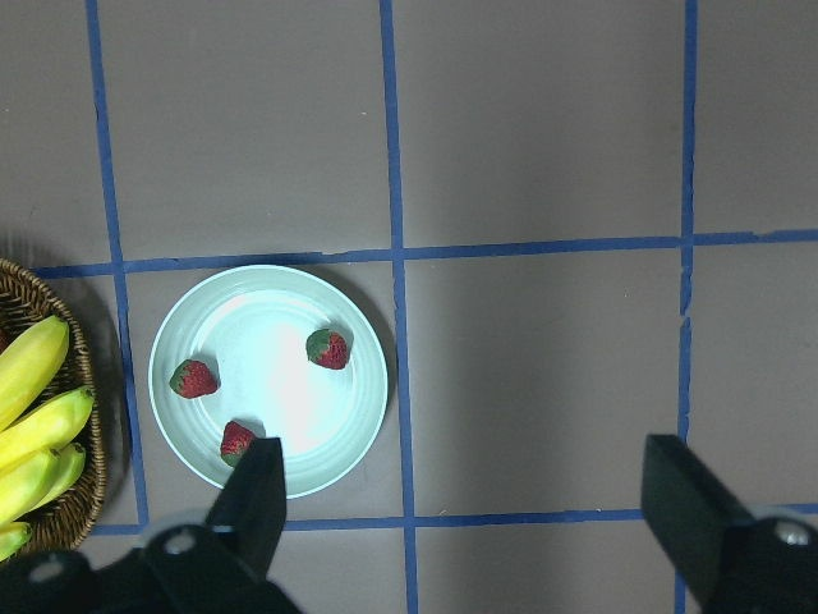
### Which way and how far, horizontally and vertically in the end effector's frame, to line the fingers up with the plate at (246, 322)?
16.6 centimetres to the left, 4.9 centimetres down

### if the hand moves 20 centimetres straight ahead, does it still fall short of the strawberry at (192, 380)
yes

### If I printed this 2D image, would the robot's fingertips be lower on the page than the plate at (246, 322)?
yes

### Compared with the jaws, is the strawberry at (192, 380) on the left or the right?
left

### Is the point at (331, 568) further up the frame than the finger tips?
no

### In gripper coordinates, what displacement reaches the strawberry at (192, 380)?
20.6 centimetres to the left, 9.2 centimetres down, 31.6 centimetres forward

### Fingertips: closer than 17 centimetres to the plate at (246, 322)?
no

